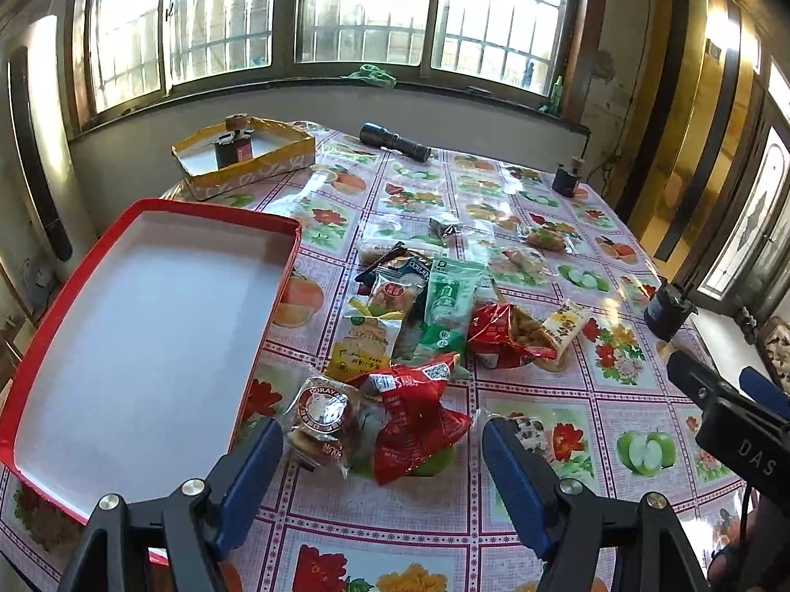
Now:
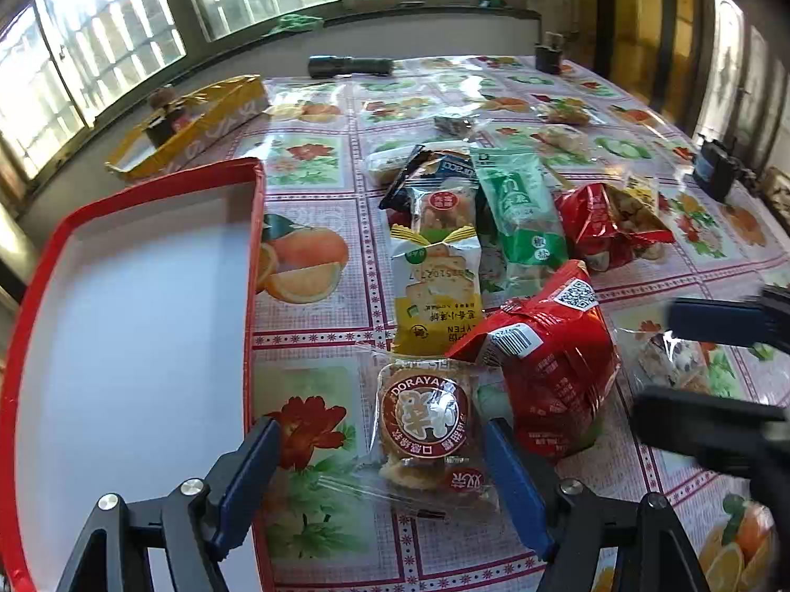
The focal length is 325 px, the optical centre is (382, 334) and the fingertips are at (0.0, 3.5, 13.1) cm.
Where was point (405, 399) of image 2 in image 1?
[315, 396]
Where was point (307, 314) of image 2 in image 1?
[281, 333]
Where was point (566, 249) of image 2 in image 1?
[463, 344]
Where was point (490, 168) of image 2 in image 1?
[441, 274]
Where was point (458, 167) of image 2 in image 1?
[419, 267]
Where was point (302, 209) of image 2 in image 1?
[305, 262]
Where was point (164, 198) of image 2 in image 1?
[222, 221]
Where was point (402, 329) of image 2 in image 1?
[332, 362]
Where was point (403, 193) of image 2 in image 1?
[374, 275]
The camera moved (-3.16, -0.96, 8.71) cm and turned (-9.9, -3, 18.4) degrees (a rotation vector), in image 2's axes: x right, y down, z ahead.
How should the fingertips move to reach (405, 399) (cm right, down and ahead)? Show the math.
Same point in image 1: (315, 396)
Lens distortion: small
Without the rotation = (315, 396) rotated by (9.9, 3, -18.4) degrees = (347, 354)
Parallax in x = 347 − 405 = -58 px
Pixels from centre = 347 − 382 = -35 px
Depth = (focal length × move right − pixels from centre × move ahead) ÷ parallax = (325 × (-3.16) − (-35) × 8.71) ÷ (-58) = (-1027 − (-304.85)) ÷ (-58) = -722.15 ÷ (-58) = 12.5 cm
Right of the camera = (x − centre x) × depth ÷ focal length = (405 − 382) × 12.5 ÷ 325 = 0.9 cm
Down from the camera = (y − centre y) × depth ÷ focal length = (399 − 334) × 12.5 ÷ 325 = 2.5 cm
From the fingertips = (right, down, depth) − fingertips = (0.9, 2.5, 12.5) − (0.0, 3.5, 13.1) = (0.9, -1.0, -0.6) cm
Between the fingers? maybe
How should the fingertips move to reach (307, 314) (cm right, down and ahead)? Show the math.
Same point in image 1: (281, 333)
Lens distortion: too large to triangulate
Depth ≈ 16.8 cm
Right of the camera = (x − centre x) × depth ÷ focal length = (307 − 382) × 16.8 ÷ 325 = -3.9 cm
Down from the camera = (y − centre y) × depth ÷ focal length = (314 − 334) × 16.8 ÷ 325 = -1.0 cm
From the fingertips = (right, down, depth) − fingertips = (-3.9, -1.0, 16.8) − (0.0, 3.5, 13.1) = (-3.9, -4.5, 3.7) cm
Between the fingers? no
